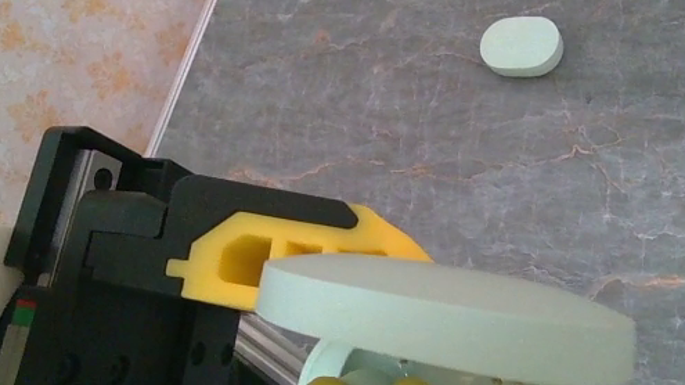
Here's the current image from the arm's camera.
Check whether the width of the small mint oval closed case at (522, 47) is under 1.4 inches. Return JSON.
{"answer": false}

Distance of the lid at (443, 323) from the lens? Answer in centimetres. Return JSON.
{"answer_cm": 7}

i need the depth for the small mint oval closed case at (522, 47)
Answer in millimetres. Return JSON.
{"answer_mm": 394}

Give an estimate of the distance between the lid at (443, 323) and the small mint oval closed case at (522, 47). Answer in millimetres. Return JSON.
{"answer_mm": 365}

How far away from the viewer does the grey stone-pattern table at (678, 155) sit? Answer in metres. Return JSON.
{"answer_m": 0.35}

